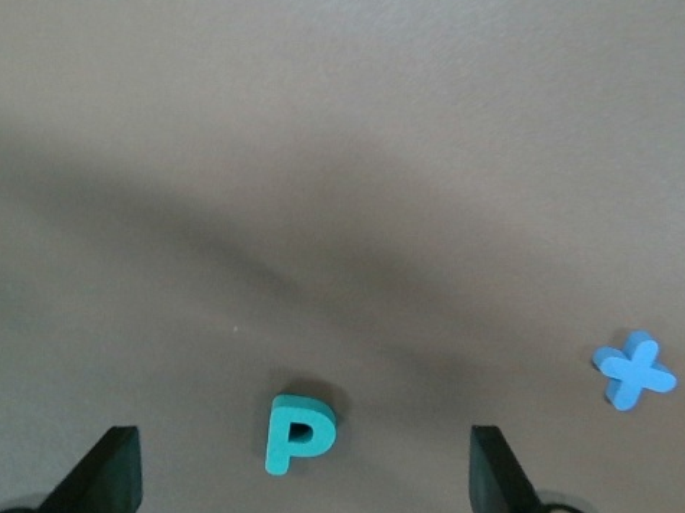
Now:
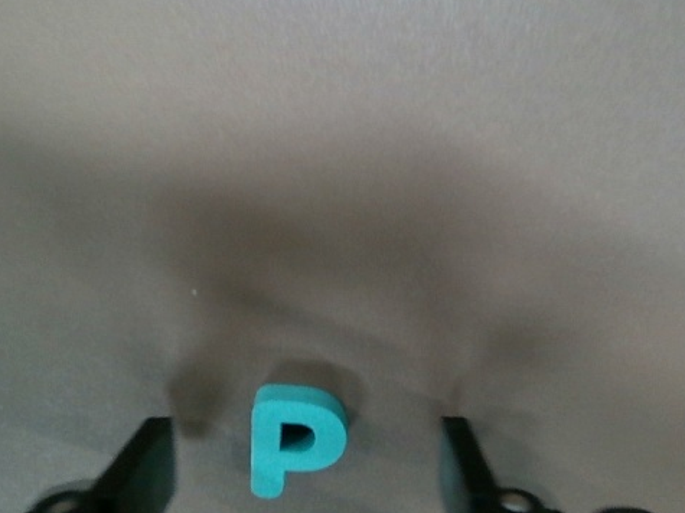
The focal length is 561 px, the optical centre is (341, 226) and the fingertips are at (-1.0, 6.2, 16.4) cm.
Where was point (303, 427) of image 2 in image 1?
[305, 425]
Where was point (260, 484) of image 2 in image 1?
[271, 465]
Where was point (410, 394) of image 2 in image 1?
[382, 406]
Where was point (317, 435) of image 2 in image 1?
[315, 432]
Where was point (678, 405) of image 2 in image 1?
[566, 422]
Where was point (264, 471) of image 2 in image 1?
[275, 456]
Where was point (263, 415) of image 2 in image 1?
[278, 416]
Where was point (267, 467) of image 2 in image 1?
[277, 453]
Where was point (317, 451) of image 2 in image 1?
[314, 443]
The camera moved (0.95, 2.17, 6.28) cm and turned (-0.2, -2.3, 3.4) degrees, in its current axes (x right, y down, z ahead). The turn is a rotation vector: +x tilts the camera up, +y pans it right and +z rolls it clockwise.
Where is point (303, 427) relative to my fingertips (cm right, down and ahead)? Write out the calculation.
Same point in image 1: (305, 425)
Lens distortion: small
Corrected for the turn = (305, 425) rotated by (0.2, 2.3, -3.4) degrees = (339, 424)
Disparity in x = 339 - 303 = 36 px
Pixels from centre = 339 - 341 = -2 px
Depth = (focal length · move right - pixels from centre · move ahead) / disparity = (561 · 0.95 - (-2) · 6.28) / 36 = (532.95 - (-12.56)) / 36 = 545.51 / 36 = 15.2 cm
Right of the camera = (x - centre x) · depth / focal length = (303 - 341) · 15.2 / 561 = -1.0 cm
Down from the camera = (y - centre y) · depth / focal length = (427 - 226) · 15.2 / 561 = 5.4 cm
Offset = (right, down, depth) - fingertips = (-1.0, 5.4, 15.2) - (-1.0, 6.2, 16.4) = (0.0, -0.8, -1.2) cm
Between the fingers? yes
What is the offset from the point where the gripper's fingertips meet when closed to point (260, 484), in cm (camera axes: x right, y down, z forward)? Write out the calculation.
Same point in image 1: (271, 465)
Lens distortion: small
Corrected for the turn = (271, 465) rotated by (0.2, 2.3, -3.4) degrees = (308, 465)
Disparity in x = 308 - 260 = 48 px
Pixels from centre = 308 - 341 = -33 px
Depth = (focal length · move right - pixels from centre · move ahead) / disparity = (561 · 0.95 - (-33) · 6.28) / 48 = (532.95 - (-207.24)) / 48 = 740.19 / 48 = 15.4 cm
Right of the camera = (x - centre x) · depth / focal length = (260 - 341) · 15.4 / 561 = -2.2 cm
Down from the camera = (y - centre y) · depth / focal length = (484 - 226) · 15.4 / 561 = 7.1 cm
Offset = (right, down, depth) - fingertips = (-2.2, 7.1, 15.4) - (-1.0, 6.2, 16.4) = (-1.2, 0.9, -1.0) cm
Between the fingers? yes
